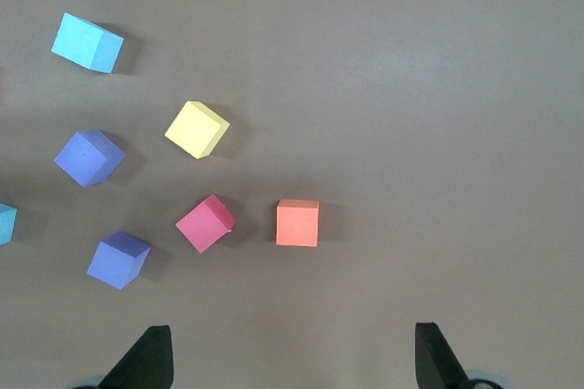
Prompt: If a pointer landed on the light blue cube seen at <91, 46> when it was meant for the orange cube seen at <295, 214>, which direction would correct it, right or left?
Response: right

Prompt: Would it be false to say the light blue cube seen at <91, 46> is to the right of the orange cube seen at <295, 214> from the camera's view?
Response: yes

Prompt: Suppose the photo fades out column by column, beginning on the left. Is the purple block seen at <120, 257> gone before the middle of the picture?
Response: yes

